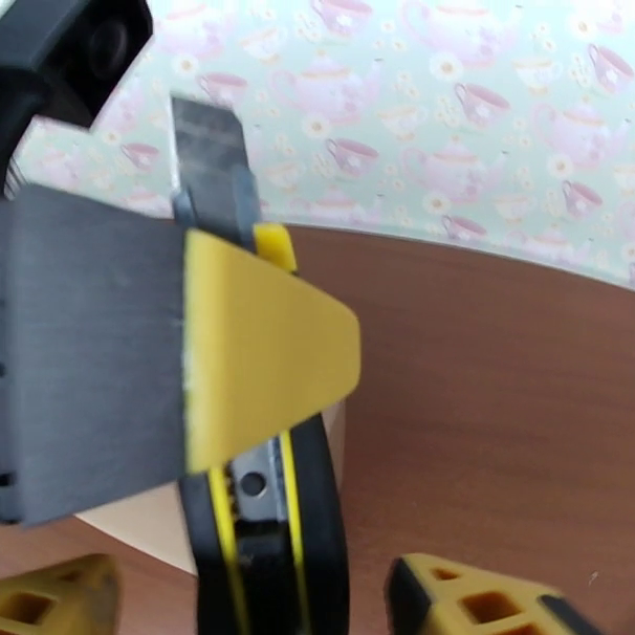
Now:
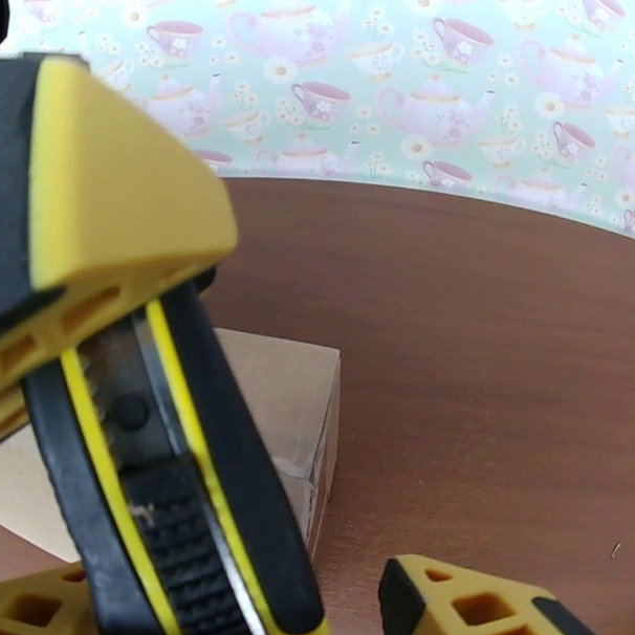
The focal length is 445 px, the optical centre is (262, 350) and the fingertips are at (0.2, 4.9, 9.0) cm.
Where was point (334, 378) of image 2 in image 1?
[340, 408]
